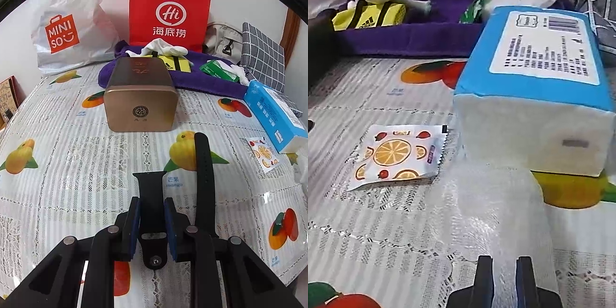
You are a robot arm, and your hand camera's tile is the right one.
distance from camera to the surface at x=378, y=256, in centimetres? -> I'd say 15.5 cm.
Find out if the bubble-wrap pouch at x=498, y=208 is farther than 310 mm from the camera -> no
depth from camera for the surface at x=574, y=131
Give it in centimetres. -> Somewhere near 15.8 cm.
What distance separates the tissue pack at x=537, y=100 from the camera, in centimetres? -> Estimated at 15.1 cm.
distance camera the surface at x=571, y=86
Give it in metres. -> Roughly 0.155 m.
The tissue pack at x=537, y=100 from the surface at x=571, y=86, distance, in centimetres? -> Around 2.3 cm, point to point.
